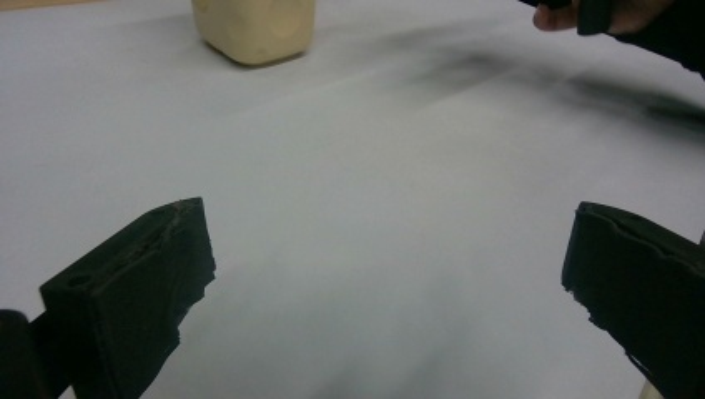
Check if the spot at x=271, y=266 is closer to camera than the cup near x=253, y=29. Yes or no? Yes
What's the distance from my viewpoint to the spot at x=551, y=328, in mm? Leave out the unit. 171
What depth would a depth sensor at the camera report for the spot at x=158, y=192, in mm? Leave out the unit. 195
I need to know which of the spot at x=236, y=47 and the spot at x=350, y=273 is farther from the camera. spot at x=236, y=47
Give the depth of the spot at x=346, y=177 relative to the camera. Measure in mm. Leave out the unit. 224
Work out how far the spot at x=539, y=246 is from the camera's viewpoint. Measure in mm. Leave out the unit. 206
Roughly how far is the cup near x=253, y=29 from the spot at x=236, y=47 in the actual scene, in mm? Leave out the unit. 20
